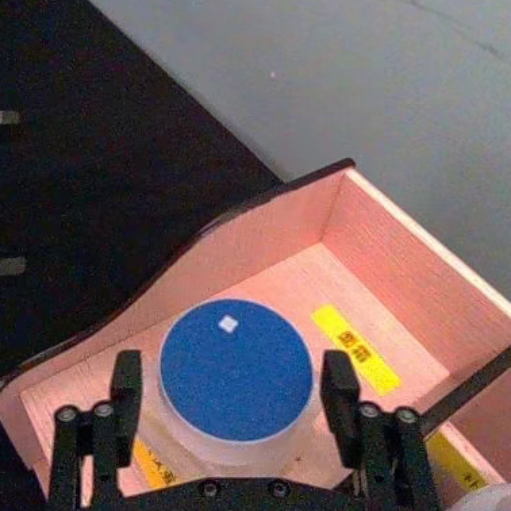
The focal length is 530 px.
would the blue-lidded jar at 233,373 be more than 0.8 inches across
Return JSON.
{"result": true}
